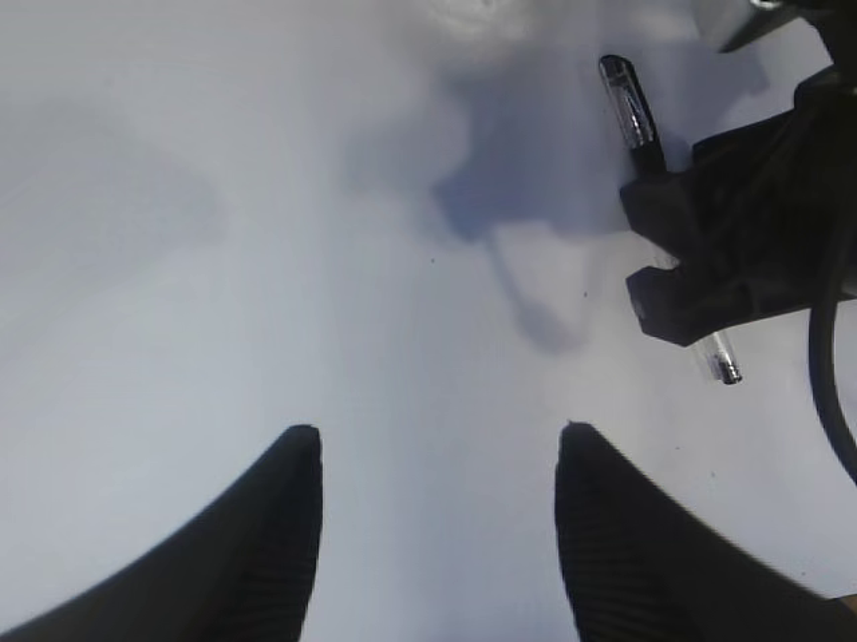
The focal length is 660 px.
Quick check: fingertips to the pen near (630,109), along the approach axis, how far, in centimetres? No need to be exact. approx. 18 cm
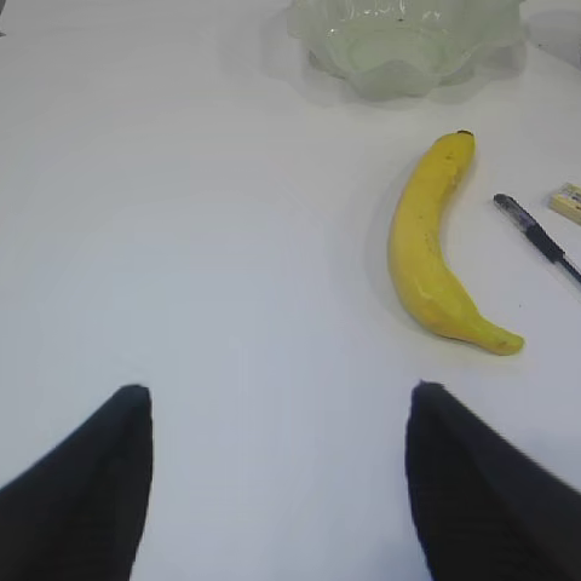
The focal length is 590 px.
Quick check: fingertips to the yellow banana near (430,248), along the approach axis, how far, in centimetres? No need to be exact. approx. 27 cm
